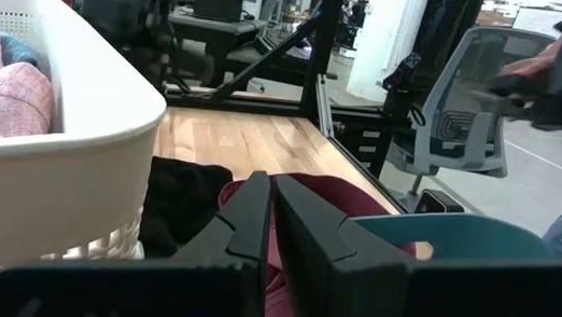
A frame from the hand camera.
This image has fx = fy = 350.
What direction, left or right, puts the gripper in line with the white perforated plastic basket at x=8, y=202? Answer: Left
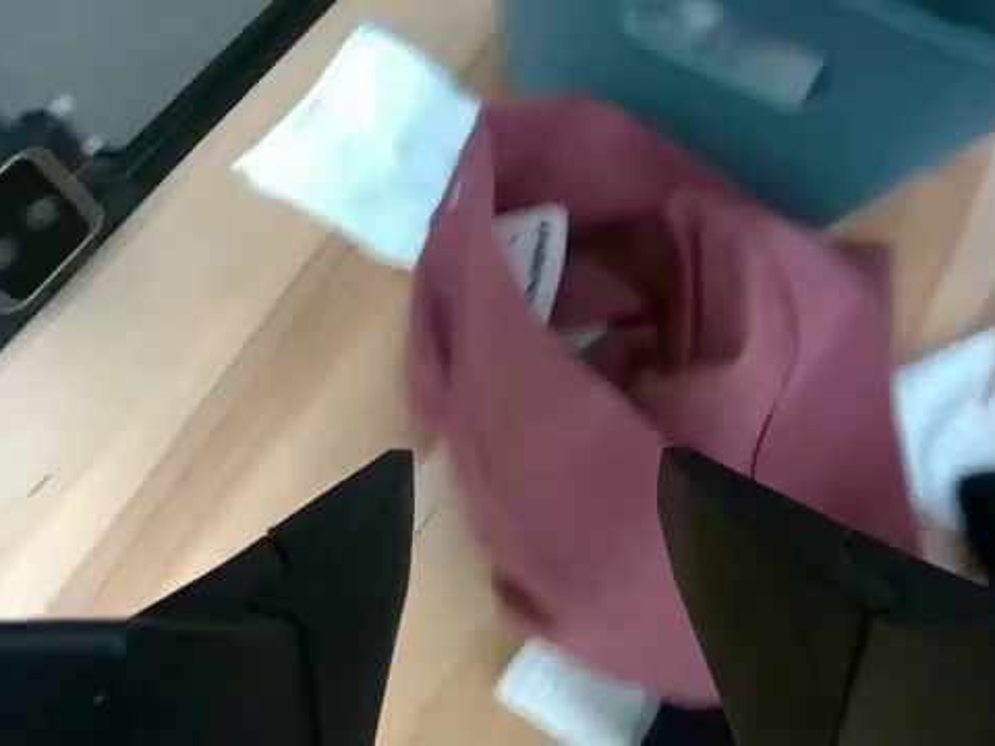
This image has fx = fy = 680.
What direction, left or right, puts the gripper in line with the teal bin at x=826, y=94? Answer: Right
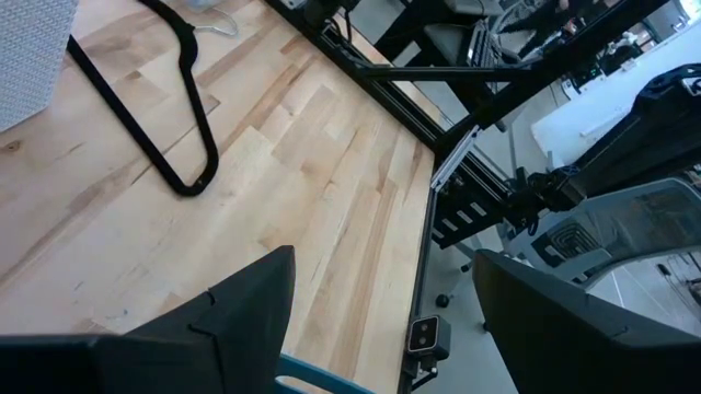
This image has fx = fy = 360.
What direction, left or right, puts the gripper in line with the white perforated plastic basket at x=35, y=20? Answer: Left
